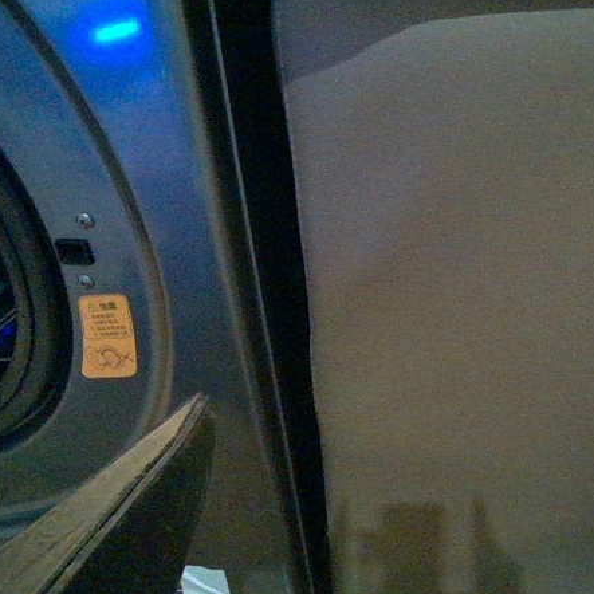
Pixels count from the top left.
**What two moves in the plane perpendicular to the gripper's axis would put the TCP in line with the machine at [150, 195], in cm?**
12.2 centimeters left, 2.5 centimeters down

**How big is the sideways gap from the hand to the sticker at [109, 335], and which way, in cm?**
17.2 centimeters left

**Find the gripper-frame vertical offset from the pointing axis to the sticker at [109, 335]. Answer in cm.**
12.0 centimeters down

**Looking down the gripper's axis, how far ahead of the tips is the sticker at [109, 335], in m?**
Around 0.186 meters

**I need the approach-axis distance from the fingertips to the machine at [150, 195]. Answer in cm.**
Around 17.4 centimeters

